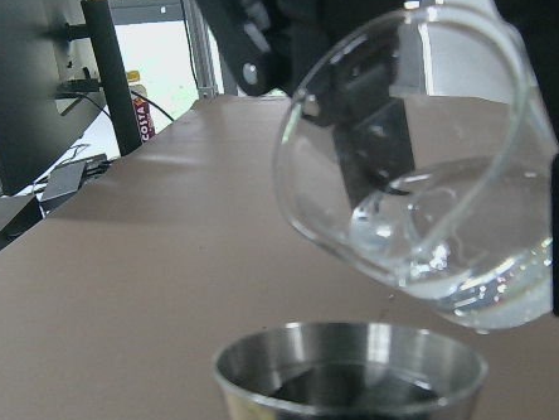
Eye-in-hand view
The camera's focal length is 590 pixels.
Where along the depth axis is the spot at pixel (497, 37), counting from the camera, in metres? The camera is 0.111 metres from the spot at pixel (497, 37).
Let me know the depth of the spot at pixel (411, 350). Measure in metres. I'd say 0.171 metres.
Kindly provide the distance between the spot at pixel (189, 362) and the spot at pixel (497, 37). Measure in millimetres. 390 millimetres
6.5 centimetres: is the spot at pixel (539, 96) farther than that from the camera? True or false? True.
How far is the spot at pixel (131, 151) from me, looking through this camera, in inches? 39.2 inches.
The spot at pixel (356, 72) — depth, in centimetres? The camera is 12.9 centimetres from the spot at pixel (356, 72).
